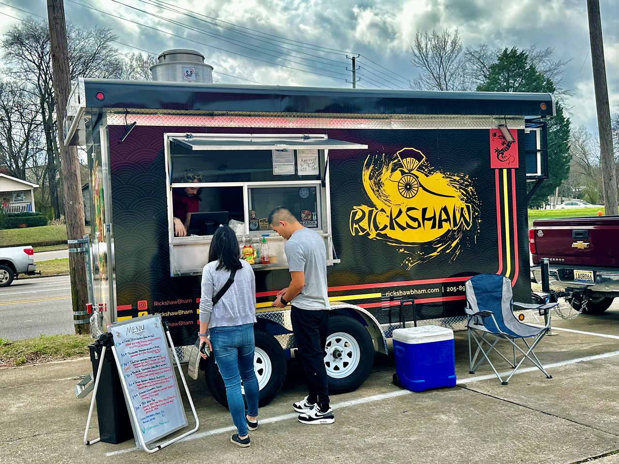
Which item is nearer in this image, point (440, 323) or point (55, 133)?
point (440, 323)

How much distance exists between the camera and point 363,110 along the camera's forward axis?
19.5ft

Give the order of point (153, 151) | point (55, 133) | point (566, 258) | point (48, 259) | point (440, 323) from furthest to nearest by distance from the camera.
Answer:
point (55, 133) > point (48, 259) > point (566, 258) > point (440, 323) > point (153, 151)

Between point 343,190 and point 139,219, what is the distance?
1966 millimetres

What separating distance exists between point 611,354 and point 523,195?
81.6 inches

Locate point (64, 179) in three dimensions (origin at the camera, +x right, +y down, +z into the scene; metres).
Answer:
(-3.60, -0.78, 8.84)

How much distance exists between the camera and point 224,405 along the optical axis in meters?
5.16

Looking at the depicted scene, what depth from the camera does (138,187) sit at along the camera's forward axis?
525cm

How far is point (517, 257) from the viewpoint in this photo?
6.62m

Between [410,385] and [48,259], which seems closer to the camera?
[410,385]

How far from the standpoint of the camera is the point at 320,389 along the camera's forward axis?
488cm

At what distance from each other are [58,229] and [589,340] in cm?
3576

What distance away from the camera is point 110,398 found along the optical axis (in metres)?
4.59

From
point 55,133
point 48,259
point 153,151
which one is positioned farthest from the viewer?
point 55,133

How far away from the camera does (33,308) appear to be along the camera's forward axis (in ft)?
41.3

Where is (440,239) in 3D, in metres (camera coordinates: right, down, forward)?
(1.37, 0.07, 6.28)

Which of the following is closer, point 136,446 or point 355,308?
point 136,446

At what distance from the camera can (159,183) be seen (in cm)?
532

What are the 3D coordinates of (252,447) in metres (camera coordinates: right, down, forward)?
(-0.41, 1.58, 4.39)

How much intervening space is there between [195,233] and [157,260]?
18.8 inches

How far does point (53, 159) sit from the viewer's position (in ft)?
142

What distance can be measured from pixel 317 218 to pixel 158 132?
1.75m

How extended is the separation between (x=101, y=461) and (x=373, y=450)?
193 centimetres
